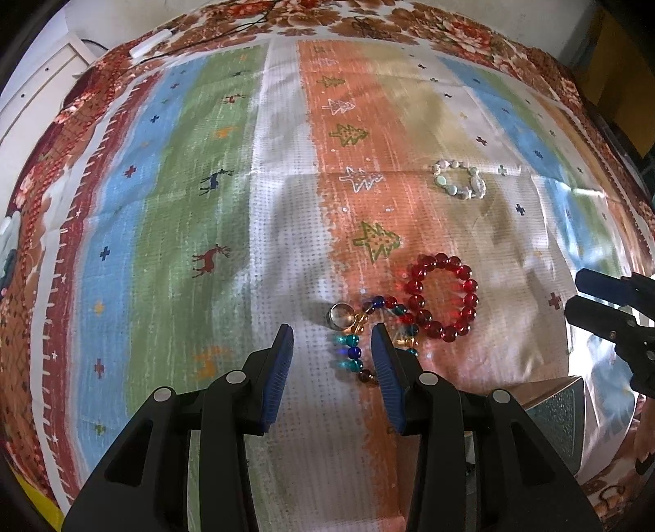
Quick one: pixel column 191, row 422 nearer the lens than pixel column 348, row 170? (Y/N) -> Y.
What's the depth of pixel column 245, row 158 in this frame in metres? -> ~0.227 meters.
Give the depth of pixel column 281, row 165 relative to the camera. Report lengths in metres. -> ~0.228 meters.
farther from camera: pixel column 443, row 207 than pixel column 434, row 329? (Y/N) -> Y.
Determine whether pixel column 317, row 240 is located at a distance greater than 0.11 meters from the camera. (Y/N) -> Y.
